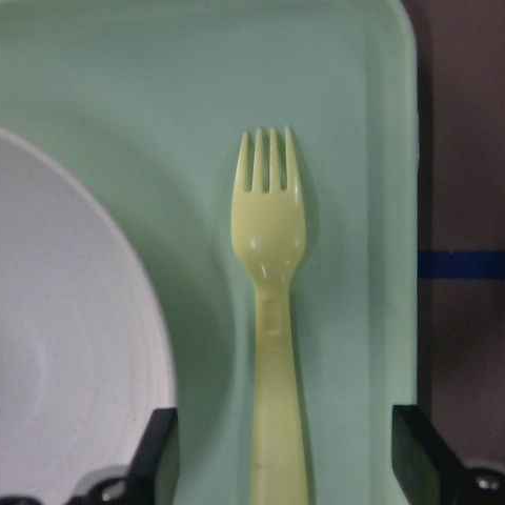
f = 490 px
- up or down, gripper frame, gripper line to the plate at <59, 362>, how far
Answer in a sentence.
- In the tool frame, the up-or-down offset from the tool line to the plate at <59, 362> is 1.1 centimetres up.
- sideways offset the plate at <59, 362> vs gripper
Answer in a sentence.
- Seen from the wrist camera, the plate at <59, 362> is offset from the fingertips by 8.7 centimetres left.
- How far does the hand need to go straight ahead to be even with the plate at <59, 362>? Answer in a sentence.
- In the pointing direction, the distance still to close between the jaws and the plate at <59, 362> is 3.3 centimetres.
